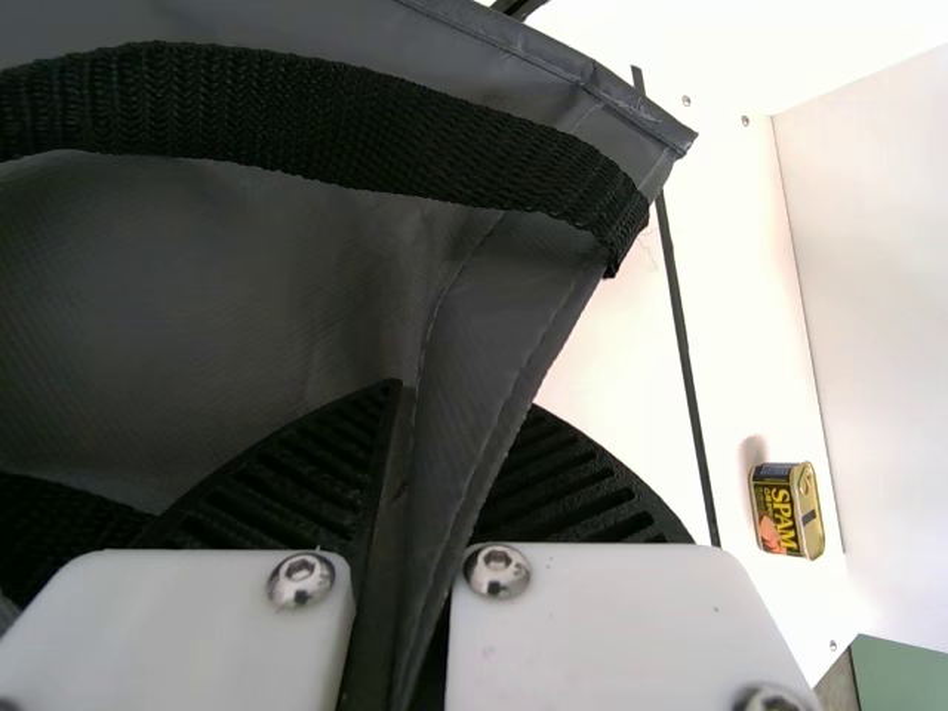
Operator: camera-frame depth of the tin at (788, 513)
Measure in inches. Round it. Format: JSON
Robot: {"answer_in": 23}
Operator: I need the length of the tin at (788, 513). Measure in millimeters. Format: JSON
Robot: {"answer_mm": 96}
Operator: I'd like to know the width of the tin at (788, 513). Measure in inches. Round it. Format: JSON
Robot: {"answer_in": 3}
